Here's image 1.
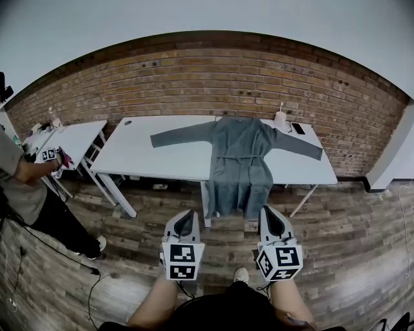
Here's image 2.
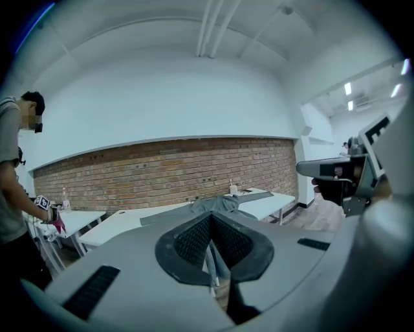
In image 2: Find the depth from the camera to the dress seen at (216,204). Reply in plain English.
It's 81.1 cm away.
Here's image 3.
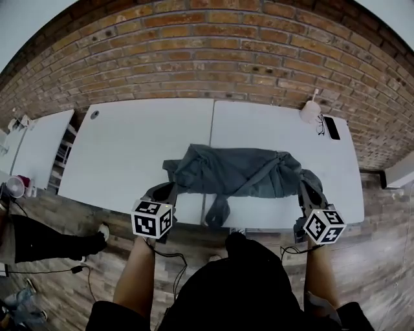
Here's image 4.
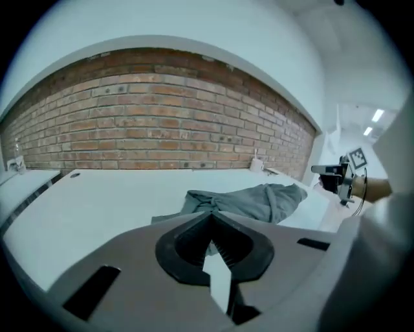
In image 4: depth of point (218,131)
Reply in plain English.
Looks like 59.1 cm.
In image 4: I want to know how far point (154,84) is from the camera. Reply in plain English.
37.9 cm from the camera.
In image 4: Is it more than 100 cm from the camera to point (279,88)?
No
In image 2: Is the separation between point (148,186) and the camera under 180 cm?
Yes
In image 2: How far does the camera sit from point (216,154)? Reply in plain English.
Close to 113.0 cm.
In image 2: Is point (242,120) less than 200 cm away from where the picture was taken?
Yes
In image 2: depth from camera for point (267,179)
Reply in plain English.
Looks like 132.4 cm.
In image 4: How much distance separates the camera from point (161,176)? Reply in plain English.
Approximately 47.7 cm.
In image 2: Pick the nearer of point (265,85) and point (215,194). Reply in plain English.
The closer one is point (215,194).
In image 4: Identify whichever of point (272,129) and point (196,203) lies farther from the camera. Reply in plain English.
It's point (272,129).
